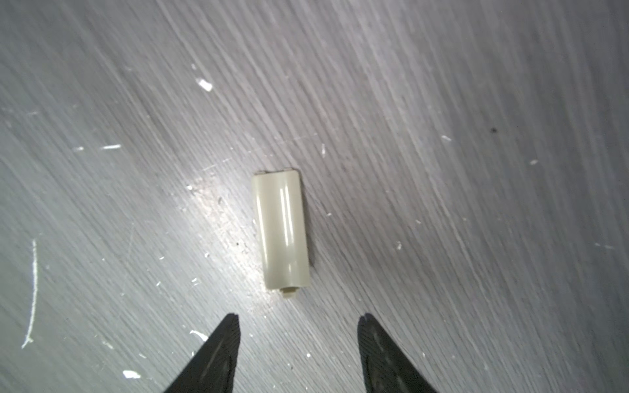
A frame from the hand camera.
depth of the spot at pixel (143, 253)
Around 4.9in
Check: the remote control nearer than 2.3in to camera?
I don't see any remote control in this image.
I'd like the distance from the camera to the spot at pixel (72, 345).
Around 5.6in
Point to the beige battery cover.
(282, 231)
